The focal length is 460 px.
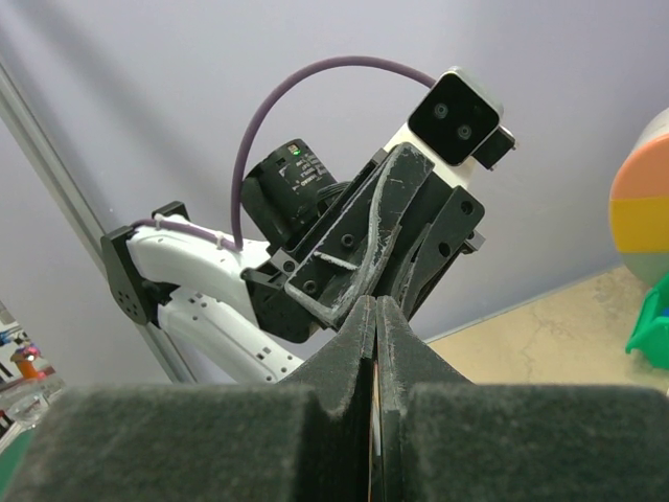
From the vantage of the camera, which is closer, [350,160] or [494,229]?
[350,160]

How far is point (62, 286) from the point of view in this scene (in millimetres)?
863

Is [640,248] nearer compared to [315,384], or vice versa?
[315,384]

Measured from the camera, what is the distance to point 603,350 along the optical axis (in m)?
0.571

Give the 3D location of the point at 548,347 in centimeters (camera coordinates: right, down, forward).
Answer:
(30.7, 13.9, 62.1)

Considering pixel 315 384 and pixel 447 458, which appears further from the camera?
pixel 315 384

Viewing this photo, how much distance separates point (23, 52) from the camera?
649mm

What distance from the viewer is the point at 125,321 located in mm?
886

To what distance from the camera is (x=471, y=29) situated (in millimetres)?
649

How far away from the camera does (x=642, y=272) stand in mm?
579

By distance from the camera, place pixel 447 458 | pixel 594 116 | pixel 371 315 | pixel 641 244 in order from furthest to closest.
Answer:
pixel 594 116 → pixel 641 244 → pixel 371 315 → pixel 447 458

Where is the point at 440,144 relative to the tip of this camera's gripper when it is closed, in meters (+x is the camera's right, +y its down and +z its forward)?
(0.048, -0.079, 0.112)

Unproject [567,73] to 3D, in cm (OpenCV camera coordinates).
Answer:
(36.1, -27.5, 67.2)

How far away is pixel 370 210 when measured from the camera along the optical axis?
0.231 metres

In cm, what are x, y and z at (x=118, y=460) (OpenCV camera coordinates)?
(-1.5, 1.4, 3.2)

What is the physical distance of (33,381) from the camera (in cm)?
134.5

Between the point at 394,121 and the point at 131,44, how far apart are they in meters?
0.378

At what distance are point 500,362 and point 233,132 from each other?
0.517 m

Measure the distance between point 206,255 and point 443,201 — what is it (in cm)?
26.0

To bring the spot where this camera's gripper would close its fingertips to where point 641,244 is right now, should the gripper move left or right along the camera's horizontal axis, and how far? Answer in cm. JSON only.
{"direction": "right", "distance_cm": 39.4}

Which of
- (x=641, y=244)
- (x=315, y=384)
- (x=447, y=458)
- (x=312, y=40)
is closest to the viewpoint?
(x=447, y=458)

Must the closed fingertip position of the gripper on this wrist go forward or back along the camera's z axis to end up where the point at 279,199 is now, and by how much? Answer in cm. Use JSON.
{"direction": "forward", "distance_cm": 16.3}

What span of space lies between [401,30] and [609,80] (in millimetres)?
341

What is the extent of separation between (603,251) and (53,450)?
0.895 meters

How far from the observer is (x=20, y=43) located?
2.117ft

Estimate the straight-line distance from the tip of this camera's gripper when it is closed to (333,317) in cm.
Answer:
5.6

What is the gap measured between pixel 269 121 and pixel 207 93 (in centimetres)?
9.3
